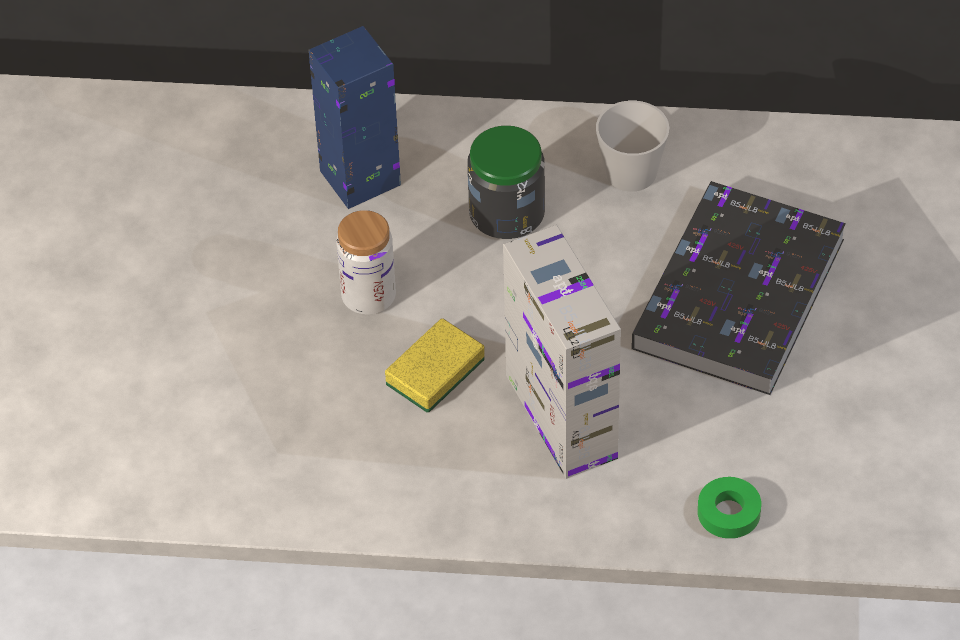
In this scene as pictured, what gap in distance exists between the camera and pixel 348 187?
361.3 cm

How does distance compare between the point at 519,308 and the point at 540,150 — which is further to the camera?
the point at 540,150

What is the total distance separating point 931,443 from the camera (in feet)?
11.208

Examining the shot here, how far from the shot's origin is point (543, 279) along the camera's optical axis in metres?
3.268

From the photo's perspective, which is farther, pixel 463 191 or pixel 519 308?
pixel 463 191

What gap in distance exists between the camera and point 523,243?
3299mm

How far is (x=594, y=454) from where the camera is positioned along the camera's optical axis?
133.24 inches

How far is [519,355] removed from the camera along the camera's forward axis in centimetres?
339.9

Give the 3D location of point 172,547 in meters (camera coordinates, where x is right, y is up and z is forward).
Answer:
(-0.337, -0.249, 3.364)

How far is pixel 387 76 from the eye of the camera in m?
3.507

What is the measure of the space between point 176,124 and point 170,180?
0.089 metres

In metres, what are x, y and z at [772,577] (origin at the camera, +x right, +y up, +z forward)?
(0.315, -0.278, 3.313)

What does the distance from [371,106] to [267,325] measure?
27.9 centimetres

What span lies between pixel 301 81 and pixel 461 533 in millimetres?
900

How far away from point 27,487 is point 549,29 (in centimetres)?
96.0

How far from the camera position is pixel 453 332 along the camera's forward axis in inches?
137.53
